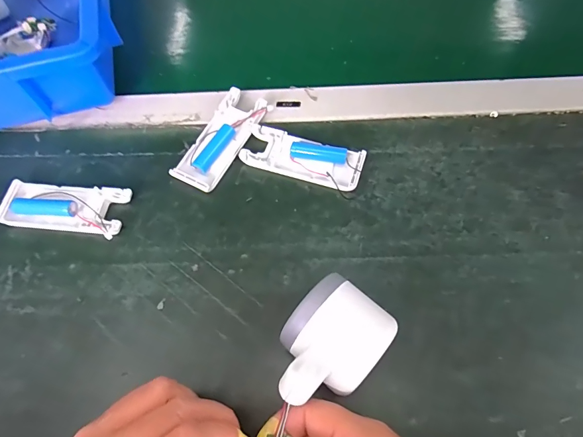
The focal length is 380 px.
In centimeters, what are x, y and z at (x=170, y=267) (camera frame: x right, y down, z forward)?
(-9.6, 3.9, 29.9)

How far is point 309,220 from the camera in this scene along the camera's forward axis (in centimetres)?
31.5

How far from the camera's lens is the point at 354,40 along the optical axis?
41.4cm

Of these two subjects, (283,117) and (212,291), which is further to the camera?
(283,117)

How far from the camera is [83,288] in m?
0.293

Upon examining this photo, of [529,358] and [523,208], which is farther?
[523,208]

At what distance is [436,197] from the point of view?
0.320 m

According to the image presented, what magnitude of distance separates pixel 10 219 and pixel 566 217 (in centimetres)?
45.8

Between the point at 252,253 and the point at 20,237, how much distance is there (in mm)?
196

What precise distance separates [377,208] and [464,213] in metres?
0.070

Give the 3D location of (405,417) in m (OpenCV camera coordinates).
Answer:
(0.075, 0.131, 0.248)

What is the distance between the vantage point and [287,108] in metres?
0.366

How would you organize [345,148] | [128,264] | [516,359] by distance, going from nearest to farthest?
1. [516,359]
2. [128,264]
3. [345,148]

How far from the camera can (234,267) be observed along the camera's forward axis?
29.8cm

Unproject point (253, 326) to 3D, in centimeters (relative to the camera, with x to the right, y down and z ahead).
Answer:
(-2.8, 7.9, 27.5)

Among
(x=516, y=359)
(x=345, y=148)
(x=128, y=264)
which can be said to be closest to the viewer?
(x=516, y=359)

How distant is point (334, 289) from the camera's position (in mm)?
231

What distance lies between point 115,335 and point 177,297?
0.051m

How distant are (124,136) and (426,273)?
0.292 metres

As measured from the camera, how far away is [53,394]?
0.262 metres

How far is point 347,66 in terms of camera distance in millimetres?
394

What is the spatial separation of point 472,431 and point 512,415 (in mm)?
29

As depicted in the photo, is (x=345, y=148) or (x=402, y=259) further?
(x=345, y=148)
